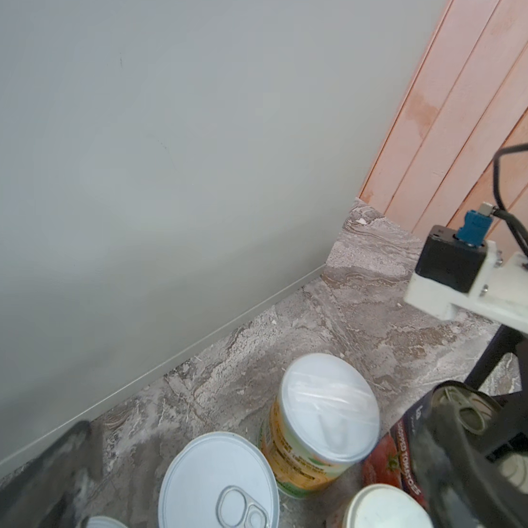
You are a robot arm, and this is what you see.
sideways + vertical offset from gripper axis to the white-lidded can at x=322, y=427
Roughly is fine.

Right 0.05 m, then down 0.11 m.

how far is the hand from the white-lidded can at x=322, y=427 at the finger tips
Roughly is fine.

Roughly 0.15 m.

